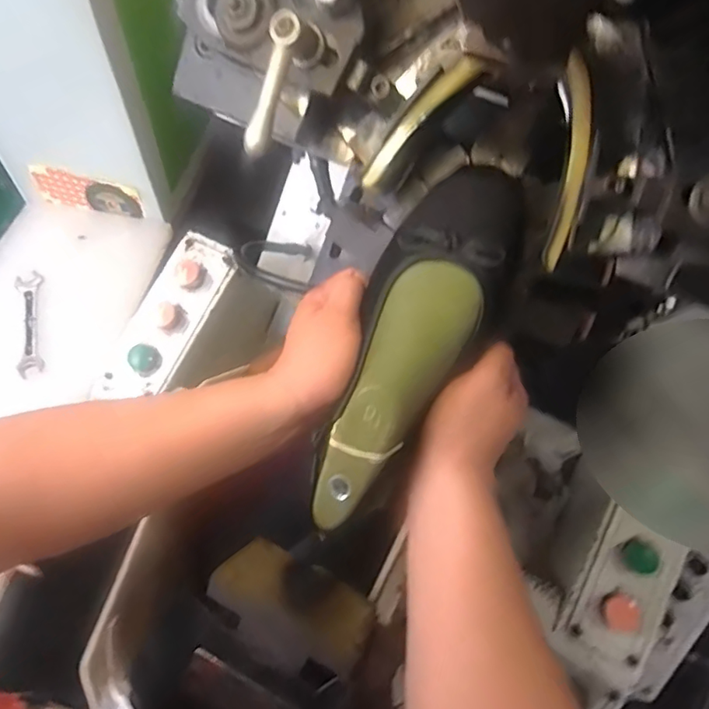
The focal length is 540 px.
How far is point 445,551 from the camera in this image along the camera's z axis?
1.039ft

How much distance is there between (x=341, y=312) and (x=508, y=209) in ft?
0.435

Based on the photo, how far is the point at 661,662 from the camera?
2.650 ft

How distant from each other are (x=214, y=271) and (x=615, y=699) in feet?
2.162

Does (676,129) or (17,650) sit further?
(17,650)

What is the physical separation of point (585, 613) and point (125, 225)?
33.07 inches

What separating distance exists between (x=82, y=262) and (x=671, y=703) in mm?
1159

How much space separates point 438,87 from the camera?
1.125 ft

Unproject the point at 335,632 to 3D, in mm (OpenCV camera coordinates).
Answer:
(-13, 191, 374)

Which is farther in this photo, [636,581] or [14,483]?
[636,581]

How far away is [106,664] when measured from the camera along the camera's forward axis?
56.9 centimetres

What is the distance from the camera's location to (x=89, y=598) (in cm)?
60.5

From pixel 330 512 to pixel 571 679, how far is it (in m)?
0.398

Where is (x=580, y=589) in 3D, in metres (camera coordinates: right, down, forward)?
(0.237, 0.247, 0.570)

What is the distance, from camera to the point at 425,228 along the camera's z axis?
365mm

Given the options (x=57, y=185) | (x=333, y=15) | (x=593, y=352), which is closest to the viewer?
(x=333, y=15)

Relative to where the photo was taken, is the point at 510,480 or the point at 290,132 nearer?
the point at 290,132

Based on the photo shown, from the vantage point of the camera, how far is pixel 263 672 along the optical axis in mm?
360

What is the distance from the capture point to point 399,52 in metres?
0.369

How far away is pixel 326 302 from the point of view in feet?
1.273

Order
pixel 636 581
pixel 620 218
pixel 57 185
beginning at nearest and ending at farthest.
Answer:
pixel 620 218
pixel 636 581
pixel 57 185

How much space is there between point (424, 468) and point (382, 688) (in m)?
0.156

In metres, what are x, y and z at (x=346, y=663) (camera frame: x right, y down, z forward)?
(-0.005, 0.205, 0.361)
